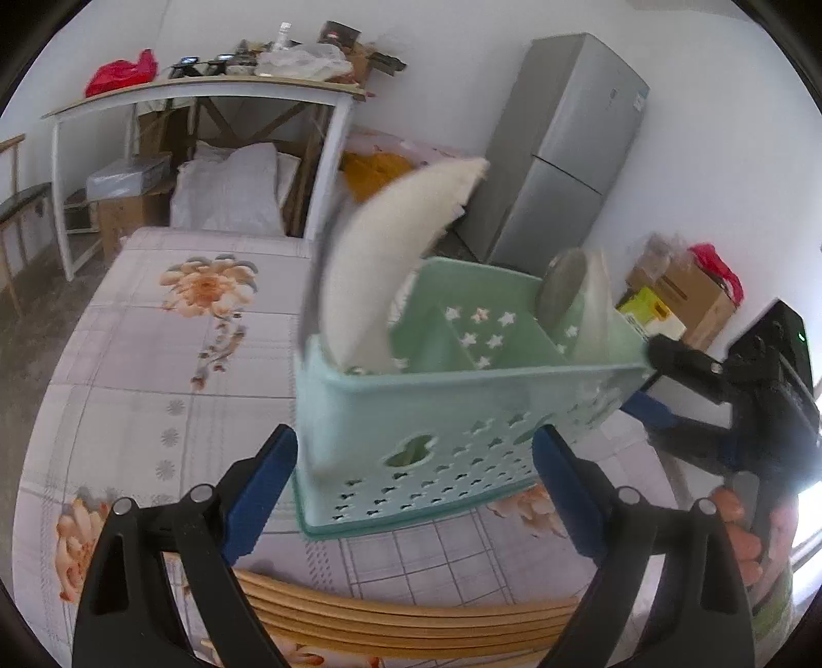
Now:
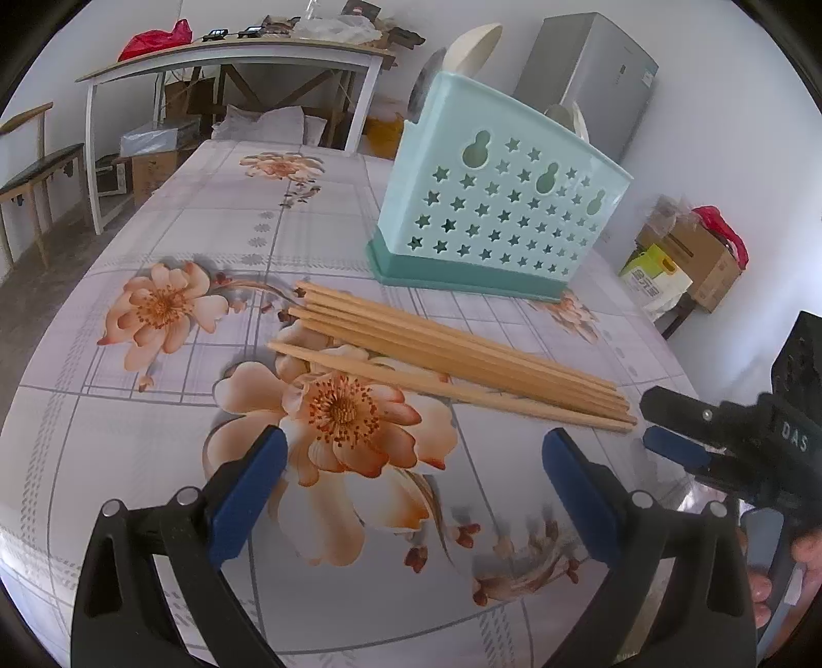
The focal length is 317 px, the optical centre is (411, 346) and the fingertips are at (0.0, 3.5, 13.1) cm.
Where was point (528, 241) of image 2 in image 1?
[496, 474]
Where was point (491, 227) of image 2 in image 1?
[442, 487]
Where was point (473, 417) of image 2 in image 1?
out of view
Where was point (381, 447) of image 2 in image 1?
out of view
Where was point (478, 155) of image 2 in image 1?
[412, 456]
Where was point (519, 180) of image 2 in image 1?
[486, 448]
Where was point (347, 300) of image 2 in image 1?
[268, 584]
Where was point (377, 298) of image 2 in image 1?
[301, 571]
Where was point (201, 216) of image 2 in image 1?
[109, 411]
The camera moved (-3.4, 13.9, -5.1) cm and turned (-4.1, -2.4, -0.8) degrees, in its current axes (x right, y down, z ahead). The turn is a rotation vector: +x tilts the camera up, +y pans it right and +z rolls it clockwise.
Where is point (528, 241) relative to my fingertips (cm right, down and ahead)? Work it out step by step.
Match in image 1: (496, 474)
Lens distortion: too large to triangulate
Estimated depth ≈ 21.5 cm
Right of the camera ≈ 8.6 cm
Down from the camera ≈ -7.8 cm
Offset = (right, down, depth) − fingertips = (8.6, -7.8, 21.5) − (0.0, 3.5, 13.1) = (8.6, -11.3, 8.4) cm
Between the fingers? no
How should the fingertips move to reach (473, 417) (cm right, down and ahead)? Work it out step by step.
Match in image 1: out of view, so can't triangulate
Estimated depth ≈ 15.3 cm
Right of the camera = (x − centre x) × depth ÷ focal length = (473 − 411) × 15.3 ÷ 317 = 3.0 cm
Down from the camera = (y − centre y) × depth ÷ focal length = (417 − 346) × 15.3 ÷ 317 = 3.4 cm
Offset = (right, down, depth) − fingertips = (3.0, 3.4, 15.3) − (0.0, 3.5, 13.1) = (3.0, -0.1, 2.2) cm
Between the fingers? no
